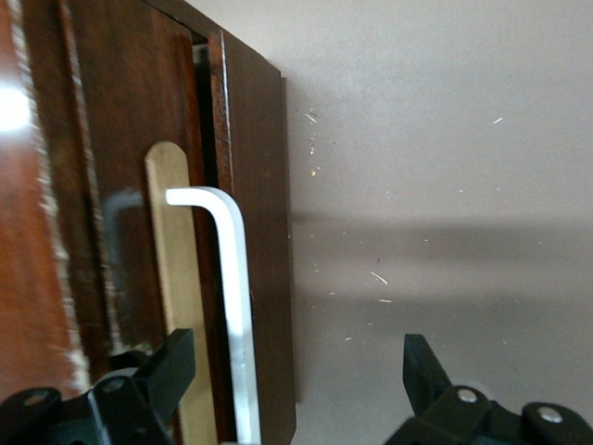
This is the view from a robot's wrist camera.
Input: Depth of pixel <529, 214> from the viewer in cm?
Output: 26.5 centimetres
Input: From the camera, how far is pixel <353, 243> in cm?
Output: 30.3 centimetres
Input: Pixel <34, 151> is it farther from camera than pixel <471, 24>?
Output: no
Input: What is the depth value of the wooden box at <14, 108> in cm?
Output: 11.0 centimetres
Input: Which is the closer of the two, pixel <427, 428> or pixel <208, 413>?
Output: pixel <427, 428>
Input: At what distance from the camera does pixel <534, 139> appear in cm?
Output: 25.5 centimetres
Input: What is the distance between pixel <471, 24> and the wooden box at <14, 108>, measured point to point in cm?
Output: 27.4 centimetres
